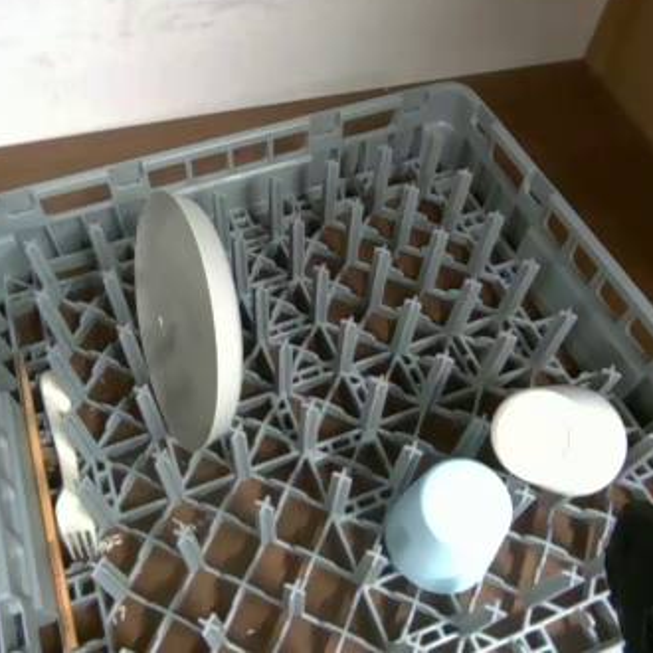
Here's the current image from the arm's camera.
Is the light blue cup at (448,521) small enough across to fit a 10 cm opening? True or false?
true
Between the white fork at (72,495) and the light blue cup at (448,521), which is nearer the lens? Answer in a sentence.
Weighing the light blue cup at (448,521) against the white fork at (72,495) for camera distance, the nearer is the light blue cup.
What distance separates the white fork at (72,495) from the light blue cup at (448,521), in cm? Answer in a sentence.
A straight line from the white fork at (72,495) to the light blue cup at (448,521) would be 27.1 cm long.
